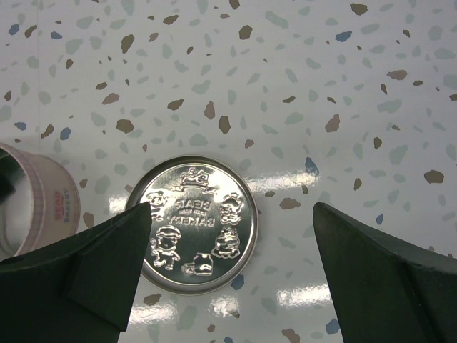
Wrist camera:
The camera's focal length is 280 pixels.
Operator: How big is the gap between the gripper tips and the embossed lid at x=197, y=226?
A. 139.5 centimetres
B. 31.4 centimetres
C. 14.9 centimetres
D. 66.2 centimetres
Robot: C
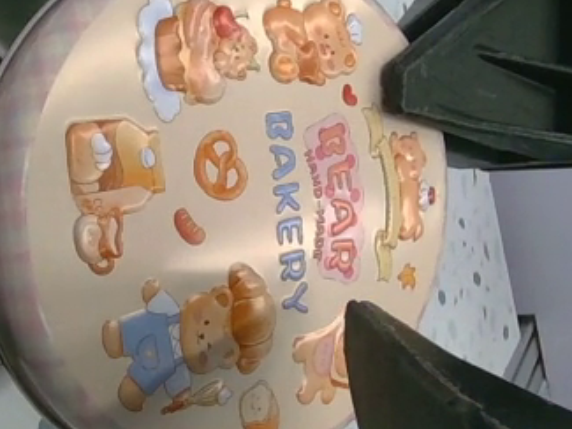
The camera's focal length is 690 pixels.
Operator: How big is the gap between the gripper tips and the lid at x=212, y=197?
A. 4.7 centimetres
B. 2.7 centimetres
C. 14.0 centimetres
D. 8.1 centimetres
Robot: B
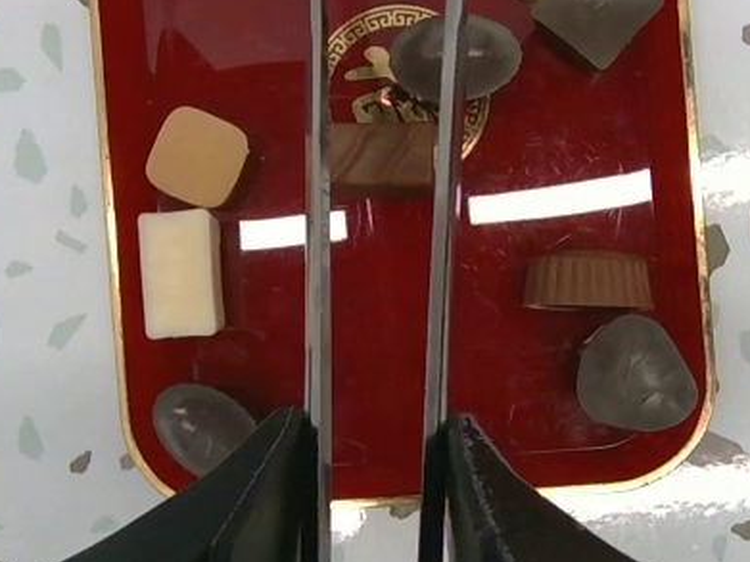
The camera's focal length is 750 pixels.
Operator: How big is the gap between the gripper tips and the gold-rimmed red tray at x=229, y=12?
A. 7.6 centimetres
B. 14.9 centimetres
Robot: B
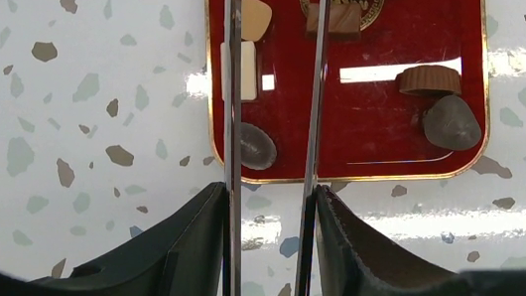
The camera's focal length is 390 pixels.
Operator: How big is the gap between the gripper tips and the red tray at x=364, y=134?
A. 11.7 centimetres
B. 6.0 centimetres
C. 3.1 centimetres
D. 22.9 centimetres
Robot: A
